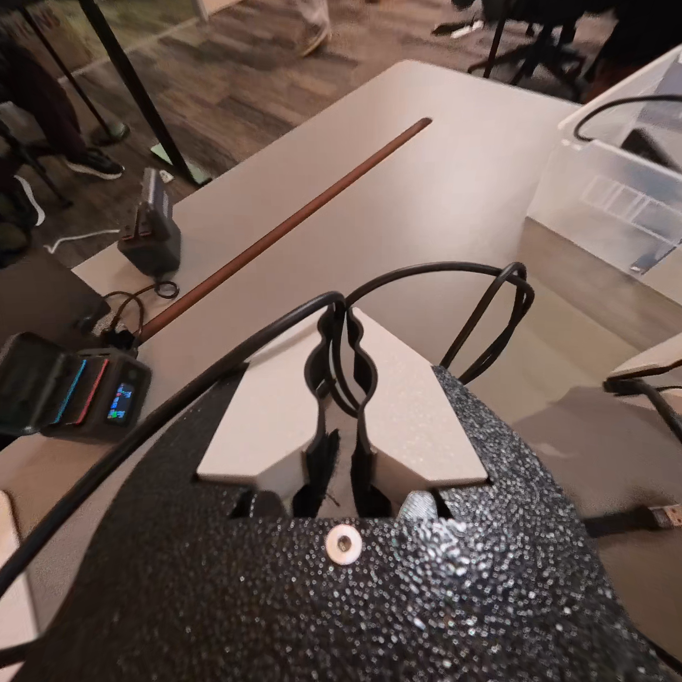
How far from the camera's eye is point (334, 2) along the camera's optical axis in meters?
2.708

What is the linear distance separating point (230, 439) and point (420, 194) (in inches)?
16.43

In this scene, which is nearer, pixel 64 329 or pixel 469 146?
pixel 64 329

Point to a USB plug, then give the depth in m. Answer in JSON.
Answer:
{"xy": [667, 516], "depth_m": 0.212}

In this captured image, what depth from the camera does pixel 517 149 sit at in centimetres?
42.5

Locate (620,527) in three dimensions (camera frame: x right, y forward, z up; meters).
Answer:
(0.198, 0.214, -0.133)

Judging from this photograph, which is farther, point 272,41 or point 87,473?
point 272,41

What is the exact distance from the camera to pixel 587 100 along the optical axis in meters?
1.331

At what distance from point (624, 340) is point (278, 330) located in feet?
1.117

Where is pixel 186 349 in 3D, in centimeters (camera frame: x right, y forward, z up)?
(-16.5, 31.7, -0.9)

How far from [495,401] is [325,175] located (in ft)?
1.234

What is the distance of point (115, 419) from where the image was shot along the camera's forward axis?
0.838 ft

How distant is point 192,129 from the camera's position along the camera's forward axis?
1.903 m

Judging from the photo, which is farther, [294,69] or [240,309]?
[294,69]

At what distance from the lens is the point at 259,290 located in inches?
13.63

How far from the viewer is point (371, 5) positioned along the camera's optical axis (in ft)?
8.531

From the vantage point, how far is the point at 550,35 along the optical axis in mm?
1472

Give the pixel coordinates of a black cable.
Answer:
(519, 290)

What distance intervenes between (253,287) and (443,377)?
29.9cm

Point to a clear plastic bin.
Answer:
(619, 182)
